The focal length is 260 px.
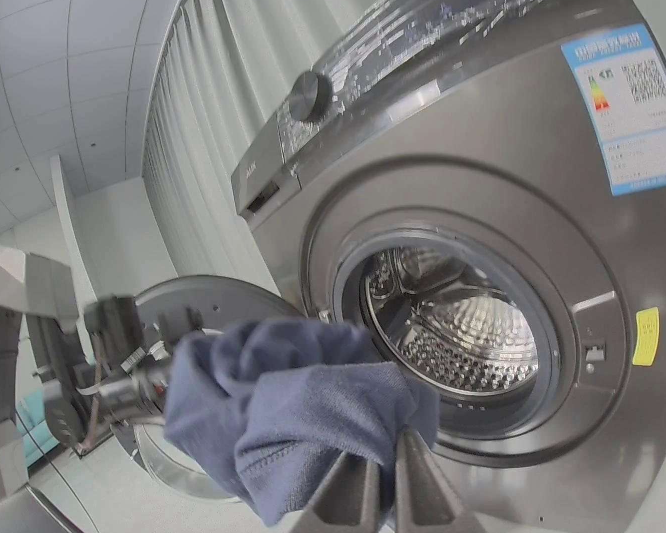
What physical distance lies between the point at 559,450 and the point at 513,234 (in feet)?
0.912

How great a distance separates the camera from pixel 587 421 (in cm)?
16.0

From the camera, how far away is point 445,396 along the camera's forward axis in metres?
0.384

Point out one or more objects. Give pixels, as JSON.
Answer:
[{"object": "blue garment", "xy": [301, 414]}]

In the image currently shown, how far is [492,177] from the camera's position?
0.579 feet

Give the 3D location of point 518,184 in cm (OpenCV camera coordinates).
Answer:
(13.8, -6.7, 16.2)

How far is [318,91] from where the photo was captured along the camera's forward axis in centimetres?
24.4

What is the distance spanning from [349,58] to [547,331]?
12.79 inches

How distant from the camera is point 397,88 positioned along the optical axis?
198 millimetres

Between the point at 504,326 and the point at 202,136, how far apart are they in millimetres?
2031

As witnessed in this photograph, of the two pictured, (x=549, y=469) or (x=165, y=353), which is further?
(x=165, y=353)

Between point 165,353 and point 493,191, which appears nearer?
point 493,191

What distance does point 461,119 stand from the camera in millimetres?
174

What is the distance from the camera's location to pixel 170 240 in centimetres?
342.5

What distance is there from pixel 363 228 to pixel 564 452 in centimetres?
37.8

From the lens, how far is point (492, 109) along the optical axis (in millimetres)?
154

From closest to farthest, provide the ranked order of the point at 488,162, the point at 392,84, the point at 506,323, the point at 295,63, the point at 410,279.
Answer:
the point at 488,162
the point at 392,84
the point at 506,323
the point at 410,279
the point at 295,63

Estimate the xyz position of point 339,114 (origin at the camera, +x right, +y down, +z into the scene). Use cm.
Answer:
(0.2, -15.5, 24.7)
